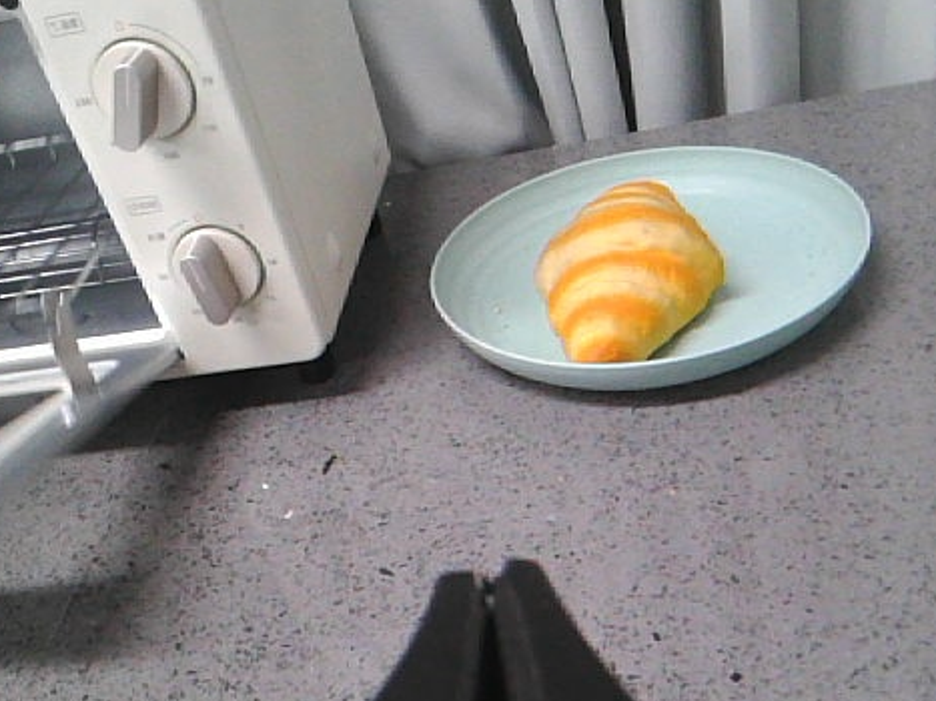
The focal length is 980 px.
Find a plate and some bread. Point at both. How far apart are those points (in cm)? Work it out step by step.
Plate: at (790, 225), depth ≈ 47.2 cm
Bread: at (626, 275), depth ≈ 41.0 cm
Difference in the image plane ≈ 9.2 cm
Depth difference = 47.2 - 41.0 = 6.2 cm
Straight-line distance = √(difference in the image plane² + depth difference²) = √(9.2² + 6.2²) = 11.1 cm
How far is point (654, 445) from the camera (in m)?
0.375
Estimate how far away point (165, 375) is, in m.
0.429
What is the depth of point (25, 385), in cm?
42.4
